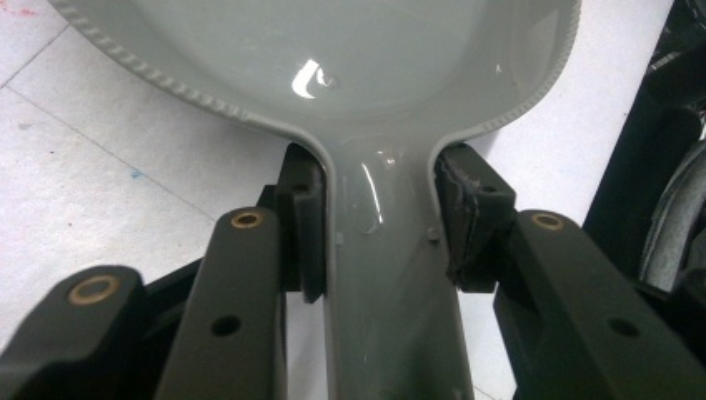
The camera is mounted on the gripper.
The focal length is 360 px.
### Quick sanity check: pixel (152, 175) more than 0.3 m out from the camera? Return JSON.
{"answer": false}

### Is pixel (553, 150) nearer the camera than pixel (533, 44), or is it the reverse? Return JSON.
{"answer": "pixel (533, 44)"}

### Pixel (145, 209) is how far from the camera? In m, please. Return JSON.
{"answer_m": 0.110}

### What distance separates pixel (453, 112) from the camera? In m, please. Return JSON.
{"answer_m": 0.112}

